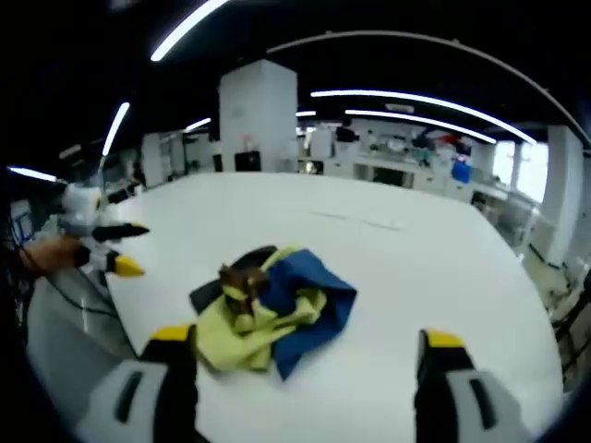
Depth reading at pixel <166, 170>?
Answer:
Roughly 465.8 centimeters.
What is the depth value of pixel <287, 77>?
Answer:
Roughly 262.5 centimeters.
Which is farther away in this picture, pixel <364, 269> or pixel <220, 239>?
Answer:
Pixel <220, 239>.
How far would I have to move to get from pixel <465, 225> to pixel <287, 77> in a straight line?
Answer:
Roughly 369.5 centimeters.
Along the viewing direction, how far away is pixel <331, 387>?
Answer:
Roughly 15.8 centimeters.
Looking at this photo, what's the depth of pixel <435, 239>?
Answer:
Roughly 44.2 centimeters.
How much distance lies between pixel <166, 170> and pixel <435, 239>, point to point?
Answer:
Roughly 661.0 centimeters.
